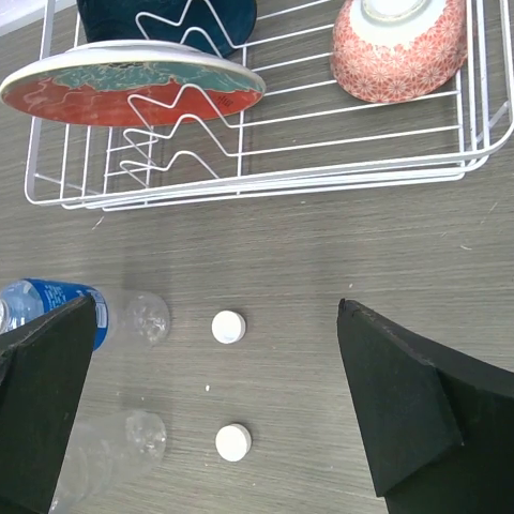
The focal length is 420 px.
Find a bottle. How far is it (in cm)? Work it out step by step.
Position in the image: (116, 449)
Opposite edges: (82, 421), (114, 484)
Size in the image = √((114 - 82)² + (484 - 421)²) = 71 px
True size ≈ 6.0 cm
Depth = focal length · true size / size in the image = 420 · 6.0 / 71 = 35.5 cm
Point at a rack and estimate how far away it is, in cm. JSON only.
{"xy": [275, 149], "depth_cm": 41.4}
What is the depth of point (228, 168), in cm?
43.7
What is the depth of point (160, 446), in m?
0.42
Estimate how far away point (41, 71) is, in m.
0.27
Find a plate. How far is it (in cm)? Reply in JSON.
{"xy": [82, 86], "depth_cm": 35.8}
